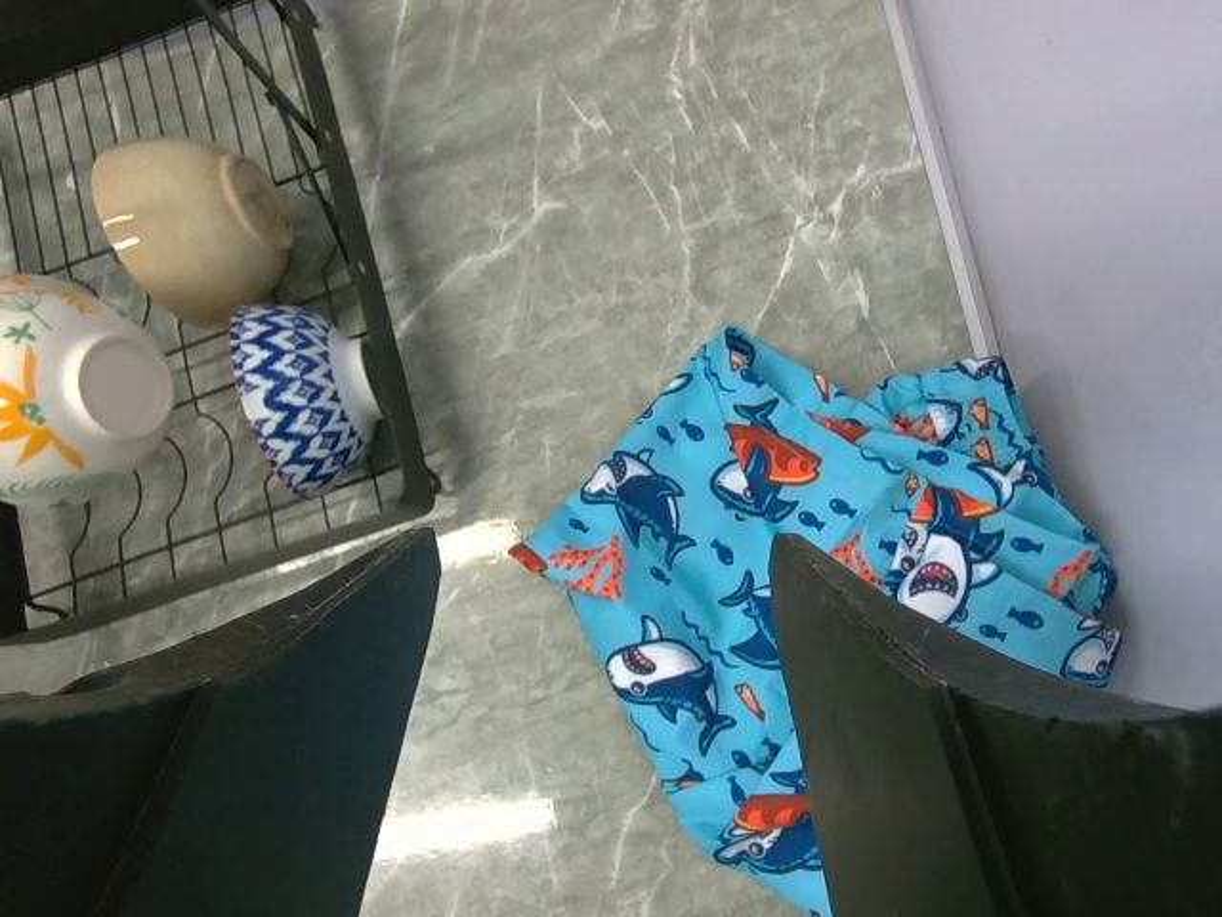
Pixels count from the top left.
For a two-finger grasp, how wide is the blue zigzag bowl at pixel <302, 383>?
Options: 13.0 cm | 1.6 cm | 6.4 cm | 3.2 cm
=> 6.4 cm
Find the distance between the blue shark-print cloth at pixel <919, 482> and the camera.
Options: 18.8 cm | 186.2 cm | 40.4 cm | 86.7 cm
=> 40.4 cm
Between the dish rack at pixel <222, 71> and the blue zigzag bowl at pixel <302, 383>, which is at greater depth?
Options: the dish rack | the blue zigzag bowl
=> the dish rack
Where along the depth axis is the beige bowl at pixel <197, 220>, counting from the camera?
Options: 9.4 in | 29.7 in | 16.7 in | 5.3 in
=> 16.7 in
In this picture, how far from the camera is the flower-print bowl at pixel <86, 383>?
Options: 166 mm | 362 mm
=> 362 mm
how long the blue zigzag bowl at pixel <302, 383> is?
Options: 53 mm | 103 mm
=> 103 mm
